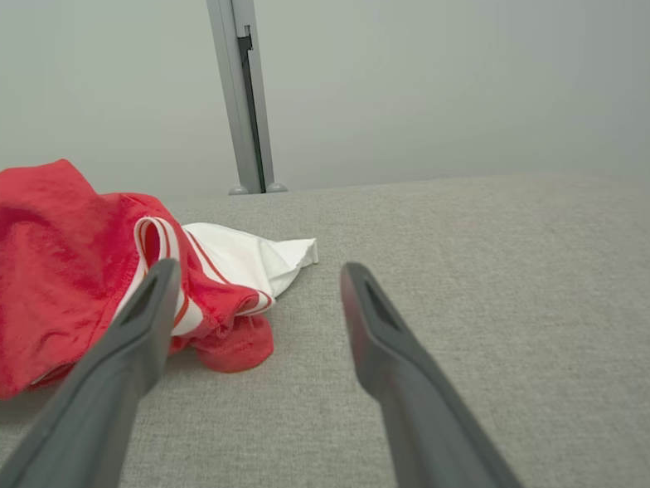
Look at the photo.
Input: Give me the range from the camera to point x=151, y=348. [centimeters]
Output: around 8 cm
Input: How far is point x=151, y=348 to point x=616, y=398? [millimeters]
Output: around 226 mm
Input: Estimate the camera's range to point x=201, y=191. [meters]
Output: around 0.73 m
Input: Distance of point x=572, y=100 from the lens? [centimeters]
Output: around 66 cm
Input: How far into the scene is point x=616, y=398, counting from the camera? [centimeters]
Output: around 21 cm
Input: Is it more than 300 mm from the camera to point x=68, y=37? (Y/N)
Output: Y
